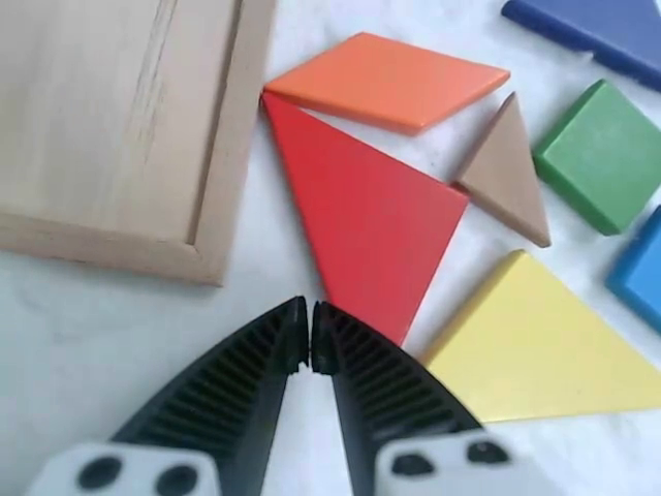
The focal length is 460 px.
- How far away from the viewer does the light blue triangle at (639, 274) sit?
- 0.163 m
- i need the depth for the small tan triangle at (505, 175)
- 0.160 m
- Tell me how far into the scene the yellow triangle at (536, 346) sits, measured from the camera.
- 0.155 m
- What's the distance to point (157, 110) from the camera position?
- 0.148 m
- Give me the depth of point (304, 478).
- 0.151 m
